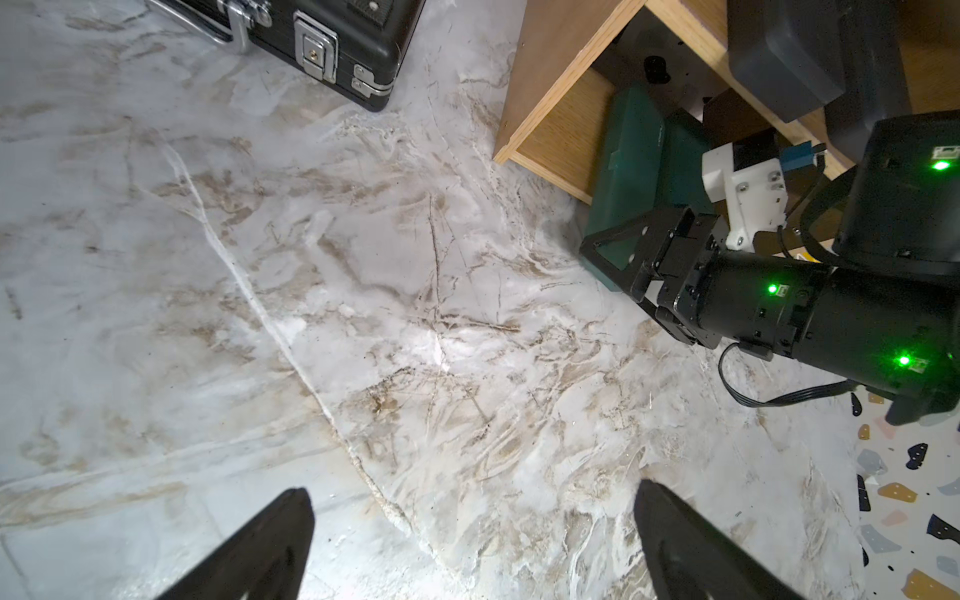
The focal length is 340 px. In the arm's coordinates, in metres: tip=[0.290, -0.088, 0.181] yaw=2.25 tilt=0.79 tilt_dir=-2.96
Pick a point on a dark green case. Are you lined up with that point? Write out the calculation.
Dark green case: at (631, 156)
Going straight down, the gripper lands at: (371, 432)
Offset right in the image ≈ 0.226 m
Offset up in the image ≈ 0.238 m
Image right, in the arm's axes = (cos(yaw), sin(yaw)) = (cos(2.25), sin(2.25)) = (-0.628, 0.778)
Image up, in the arm's axes = (-sin(yaw), cos(yaw)) = (-0.778, -0.628)
Move = offset right × image right + offset up × image up = 0.226 × (-0.628, 0.778) + 0.238 × (-0.778, -0.628) = (-0.327, 0.026) m
Goal = tip + move = (0.290, -0.088) + (-0.327, 0.026) = (-0.037, -0.062) m
Length of the move = √((-0.327)² + 0.026²) = 0.328 m
Lined up (within 0.02 m)? 0.328 ≥ 0.02, so no
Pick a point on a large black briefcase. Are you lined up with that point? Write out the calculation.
Large black briefcase: at (322, 31)
Going straight down, the gripper lands at: (371, 432)
Offset right in the image ≈ -0.055 m
Offset up in the image ≈ 0.242 m
Image right, in the arm's axes = (cos(yaw), sin(yaw)) = (cos(2.25), sin(2.25)) = (-0.628, 0.778)
Image up, in the arm's axes = (-sin(yaw), cos(yaw)) = (-0.778, -0.628)
Move = offset right × image right + offset up × image up = -0.055 × (-0.628, 0.778) + 0.242 × (-0.778, -0.628) = (-0.154, -0.195) m
Goal = tip + move = (0.290, -0.088) + (-0.154, -0.195) = (0.136, -0.283) m
Length of the move = √((-0.154)² + (-0.195)²) = 0.248 m
Lined up (within 0.02 m)? 0.248 ≥ 0.02, so no
